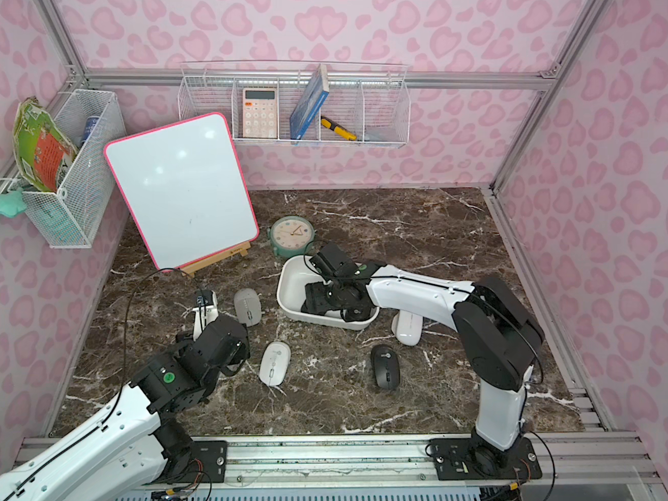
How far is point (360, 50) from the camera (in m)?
0.943
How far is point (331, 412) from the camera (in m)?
0.811
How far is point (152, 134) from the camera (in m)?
0.848
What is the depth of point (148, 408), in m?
0.508
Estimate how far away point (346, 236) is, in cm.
111.0
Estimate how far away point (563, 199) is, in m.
0.993
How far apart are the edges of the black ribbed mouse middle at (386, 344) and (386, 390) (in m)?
0.098
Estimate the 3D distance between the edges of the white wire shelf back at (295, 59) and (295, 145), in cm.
21.7
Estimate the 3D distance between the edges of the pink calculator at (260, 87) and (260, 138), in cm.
12.6
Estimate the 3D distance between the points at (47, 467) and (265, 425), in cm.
44.3
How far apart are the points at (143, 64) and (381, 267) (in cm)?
77.1
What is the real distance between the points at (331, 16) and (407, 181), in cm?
59.2
